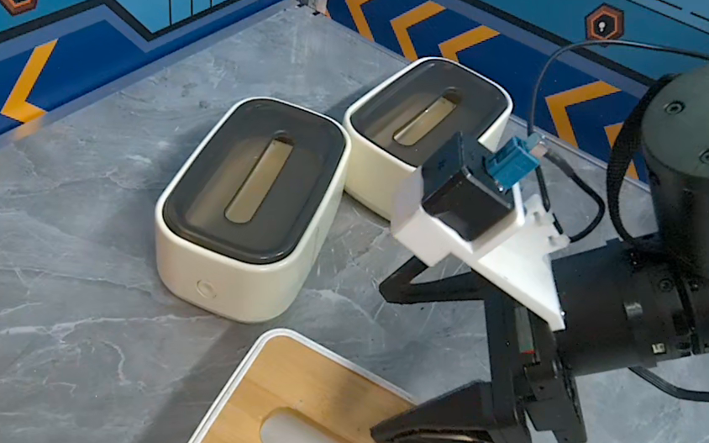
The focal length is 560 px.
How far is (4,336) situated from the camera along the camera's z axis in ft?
1.283

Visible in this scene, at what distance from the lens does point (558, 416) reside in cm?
27.5

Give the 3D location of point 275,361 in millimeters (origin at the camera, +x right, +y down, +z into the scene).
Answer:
(-52, 86, 359)

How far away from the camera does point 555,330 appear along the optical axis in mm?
281

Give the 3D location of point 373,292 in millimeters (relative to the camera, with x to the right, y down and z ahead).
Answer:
(14, 59, 492)

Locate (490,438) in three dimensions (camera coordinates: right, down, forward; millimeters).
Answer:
(67, 102, 282)

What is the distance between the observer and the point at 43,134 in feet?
1.791

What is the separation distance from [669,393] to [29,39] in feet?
2.163

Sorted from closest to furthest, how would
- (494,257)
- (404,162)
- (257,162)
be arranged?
(494,257) < (257,162) < (404,162)

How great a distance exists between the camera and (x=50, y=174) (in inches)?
20.13

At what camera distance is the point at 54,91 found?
1.957 ft

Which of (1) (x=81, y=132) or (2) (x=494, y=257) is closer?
(2) (x=494, y=257)

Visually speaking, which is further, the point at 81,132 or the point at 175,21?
the point at 175,21

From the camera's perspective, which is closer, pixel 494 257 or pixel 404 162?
pixel 494 257

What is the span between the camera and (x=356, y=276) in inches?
19.76

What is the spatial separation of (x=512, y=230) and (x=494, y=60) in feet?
2.049

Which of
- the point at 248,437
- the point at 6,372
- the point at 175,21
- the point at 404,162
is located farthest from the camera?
the point at 175,21

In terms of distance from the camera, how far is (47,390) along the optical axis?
0.371 metres

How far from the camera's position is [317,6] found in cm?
90.5

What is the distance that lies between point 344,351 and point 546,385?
0.210 meters

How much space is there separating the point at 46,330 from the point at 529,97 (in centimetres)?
66.2

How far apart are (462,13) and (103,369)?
2.119 feet

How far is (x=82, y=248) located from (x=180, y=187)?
0.108m
